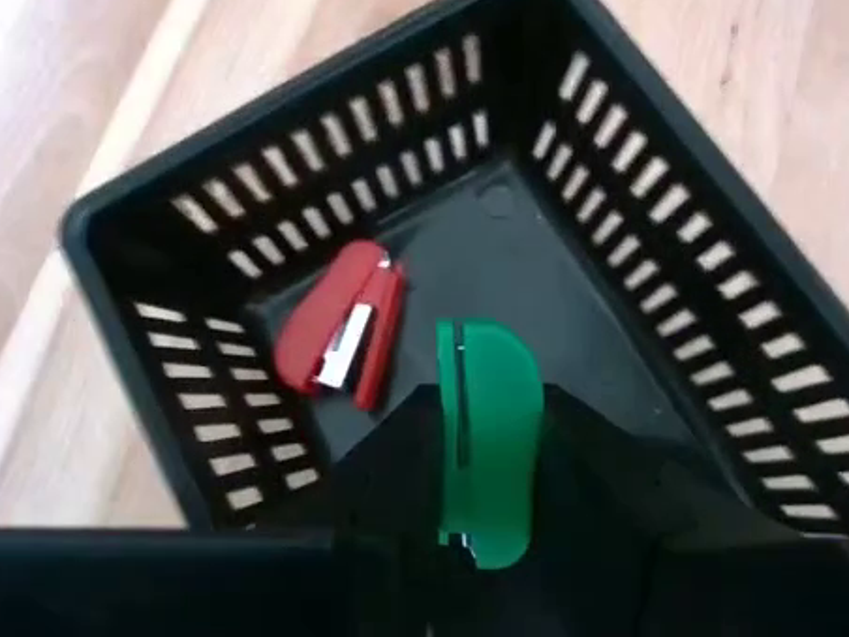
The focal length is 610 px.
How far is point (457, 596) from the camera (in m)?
0.141
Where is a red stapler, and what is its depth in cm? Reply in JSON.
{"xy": [352, 301], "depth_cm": 14.9}
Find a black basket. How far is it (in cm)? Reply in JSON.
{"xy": [489, 141], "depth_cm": 15.8}
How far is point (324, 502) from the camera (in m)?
0.063
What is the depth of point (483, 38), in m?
0.126
